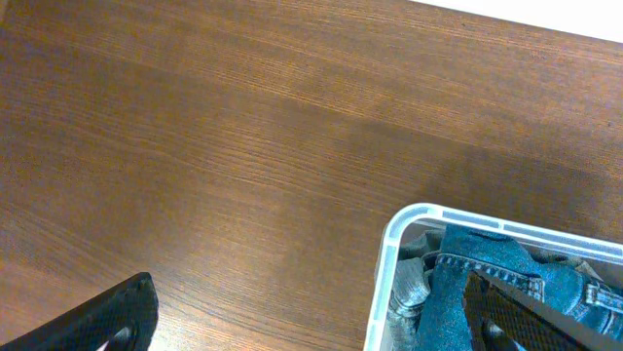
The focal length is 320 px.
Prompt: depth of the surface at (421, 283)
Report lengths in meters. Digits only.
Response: 0.241

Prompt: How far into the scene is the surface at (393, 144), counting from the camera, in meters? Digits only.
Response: 0.361

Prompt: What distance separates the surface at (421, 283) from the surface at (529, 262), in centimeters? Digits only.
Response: 7.6

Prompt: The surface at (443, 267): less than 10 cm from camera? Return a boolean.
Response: False

